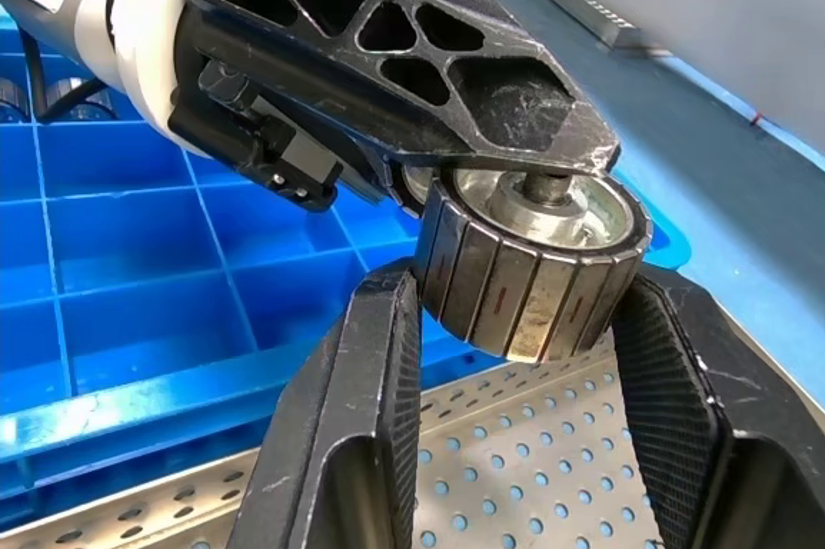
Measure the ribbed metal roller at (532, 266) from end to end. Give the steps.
Real span ≈ 3.2 cm
Opposite edges: (416, 260), (634, 273)
Span in pixels = √((634 - 416)² + (273 - 260)²) = 218 px
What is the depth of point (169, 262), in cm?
24.5
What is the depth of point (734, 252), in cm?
43.7
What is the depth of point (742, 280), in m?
0.411
